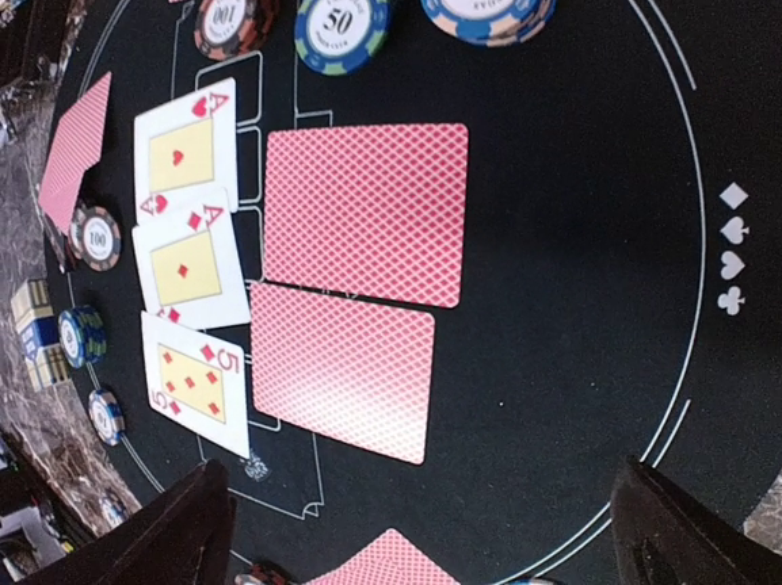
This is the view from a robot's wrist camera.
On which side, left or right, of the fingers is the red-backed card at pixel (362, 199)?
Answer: Left.
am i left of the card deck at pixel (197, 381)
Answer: No.
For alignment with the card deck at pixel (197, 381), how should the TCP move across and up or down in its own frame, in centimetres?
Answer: Left: 12.0 cm / down: 6.7 cm.
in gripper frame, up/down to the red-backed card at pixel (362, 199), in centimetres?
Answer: Up: 3.4 cm.
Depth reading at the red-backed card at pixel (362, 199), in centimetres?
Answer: 17.1 cm.
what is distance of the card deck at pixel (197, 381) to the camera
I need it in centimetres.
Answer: 22.3 cm.
